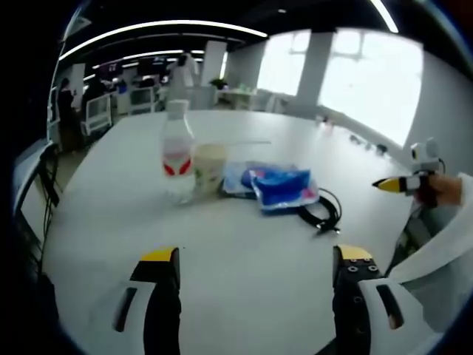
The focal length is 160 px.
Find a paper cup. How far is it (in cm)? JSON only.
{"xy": [209, 155], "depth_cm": 27.3}
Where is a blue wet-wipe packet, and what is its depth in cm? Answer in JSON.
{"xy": [279, 188], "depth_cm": 30.9}
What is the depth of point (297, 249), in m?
0.235
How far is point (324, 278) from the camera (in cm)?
19.2
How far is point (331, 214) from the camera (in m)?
0.303
